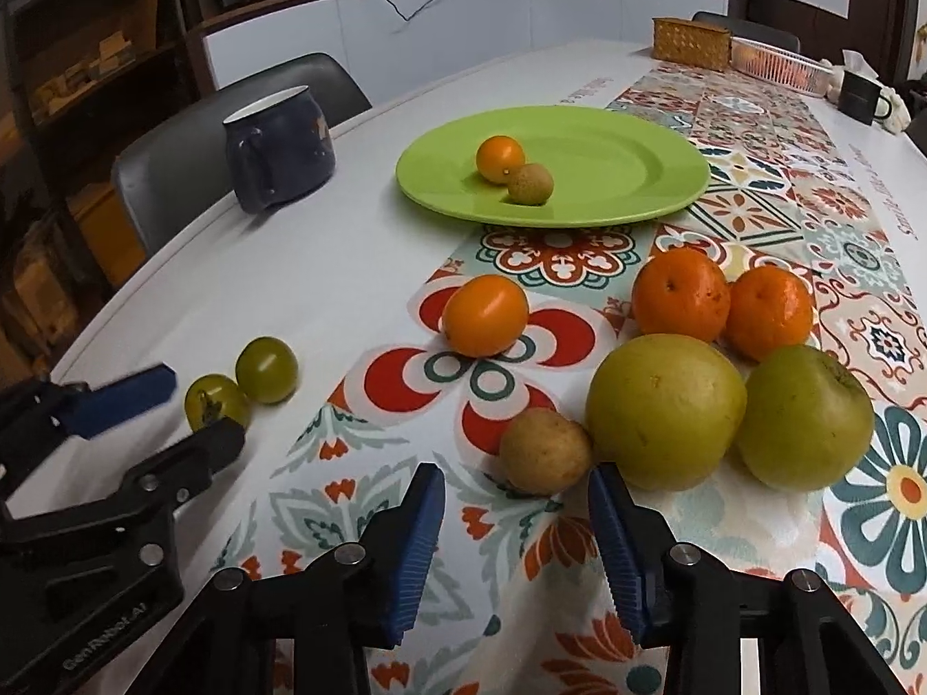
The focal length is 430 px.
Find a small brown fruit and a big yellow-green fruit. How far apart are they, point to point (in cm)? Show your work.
Small brown fruit: at (545, 449), depth ≈ 12.1 cm
Big yellow-green fruit: at (664, 412), depth ≈ 10.3 cm
Gap across the image ≈ 3.2 cm
Depth gap = 12.1 − 10.3 = 1.8 cm
Total distance = √(gap across the image² + depth gap²) = √(3.2² + 1.8²) = 3.7 cm
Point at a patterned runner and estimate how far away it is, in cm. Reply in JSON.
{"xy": [854, 326], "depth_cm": 17.7}
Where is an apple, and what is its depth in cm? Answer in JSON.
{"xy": [804, 429], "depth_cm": 10.2}
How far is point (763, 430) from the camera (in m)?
0.112
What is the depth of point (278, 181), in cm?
27.6
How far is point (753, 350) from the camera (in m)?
0.153
